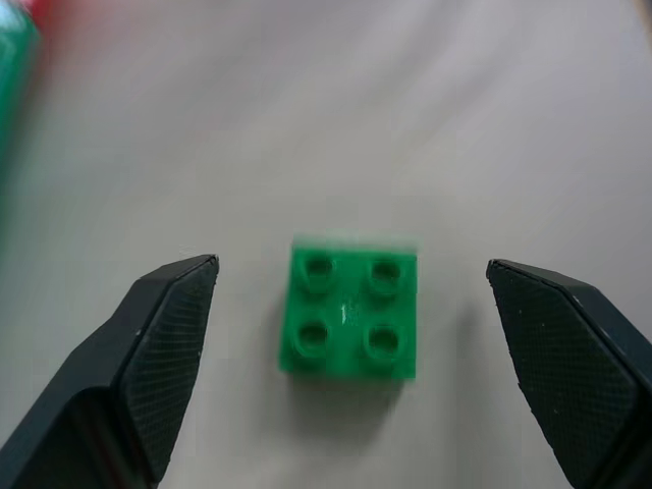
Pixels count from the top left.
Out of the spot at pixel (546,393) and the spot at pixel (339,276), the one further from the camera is the spot at pixel (339,276).
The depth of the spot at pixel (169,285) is 7.4 centimeters.
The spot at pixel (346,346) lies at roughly 9.7 centimeters from the camera.
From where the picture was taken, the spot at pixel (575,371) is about 6.8 centimeters away.
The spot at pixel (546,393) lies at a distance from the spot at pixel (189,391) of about 6.9 centimeters.
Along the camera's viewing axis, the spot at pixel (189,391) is 8.0 centimeters out.
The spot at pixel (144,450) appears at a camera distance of 6.2 centimeters.
